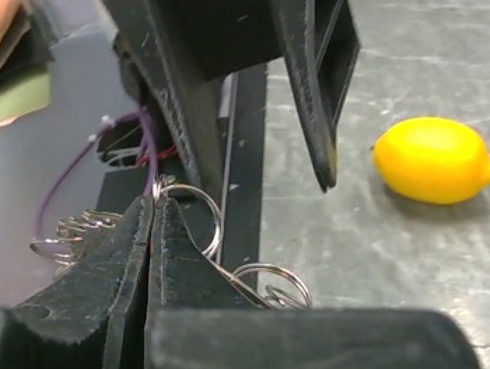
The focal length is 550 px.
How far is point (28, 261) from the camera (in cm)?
52.4
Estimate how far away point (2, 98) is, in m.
0.764
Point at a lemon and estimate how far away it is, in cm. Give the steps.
Location: (436, 162)
Opposite edges: (435, 118), (435, 204)
Size in the image = 204 - 118 = 86 px
Real size: about 6.7 cm
Distance = focal length * real size / size in the image = 550 * 6.7 / 86 = 42.8 cm
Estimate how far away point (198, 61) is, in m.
0.230
